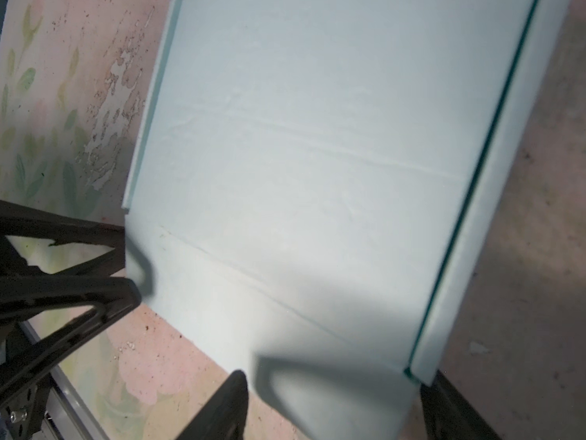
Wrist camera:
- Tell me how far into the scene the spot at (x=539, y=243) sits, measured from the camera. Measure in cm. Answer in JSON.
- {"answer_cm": 8.2}
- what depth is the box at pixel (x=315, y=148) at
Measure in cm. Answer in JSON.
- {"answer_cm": 8.7}
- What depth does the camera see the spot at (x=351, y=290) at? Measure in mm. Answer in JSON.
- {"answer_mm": 76}
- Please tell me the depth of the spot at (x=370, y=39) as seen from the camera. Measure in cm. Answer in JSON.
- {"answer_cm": 7.9}
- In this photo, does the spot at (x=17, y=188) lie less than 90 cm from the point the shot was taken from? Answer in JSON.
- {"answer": true}
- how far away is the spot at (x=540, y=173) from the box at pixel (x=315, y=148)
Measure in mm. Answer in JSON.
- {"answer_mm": 81}
